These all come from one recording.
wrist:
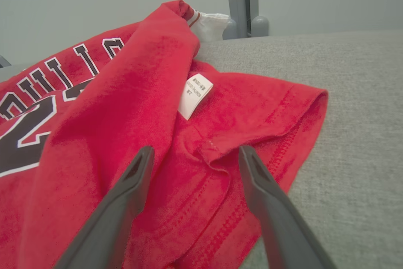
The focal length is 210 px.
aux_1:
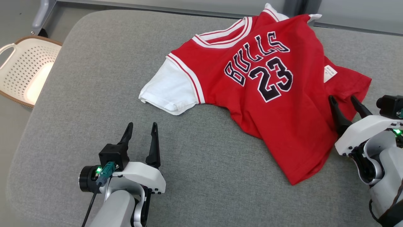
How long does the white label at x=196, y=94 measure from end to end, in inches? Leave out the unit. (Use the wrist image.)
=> 1.2
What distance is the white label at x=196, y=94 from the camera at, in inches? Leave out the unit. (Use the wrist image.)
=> 5.6
